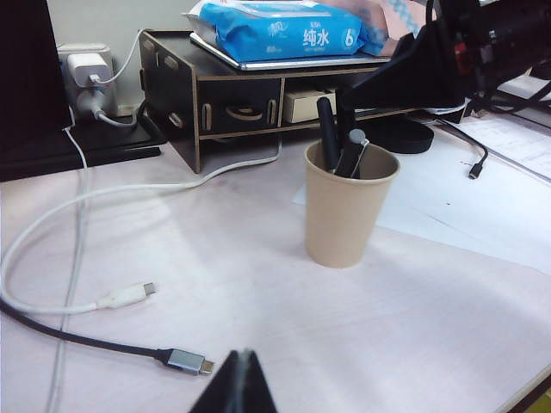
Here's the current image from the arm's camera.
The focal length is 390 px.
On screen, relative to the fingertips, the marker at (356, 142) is higher.
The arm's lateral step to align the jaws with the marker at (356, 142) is 5.6 cm to the right.
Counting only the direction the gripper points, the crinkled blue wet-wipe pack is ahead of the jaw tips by 38.3 cm.
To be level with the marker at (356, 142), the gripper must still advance 18.1 cm.
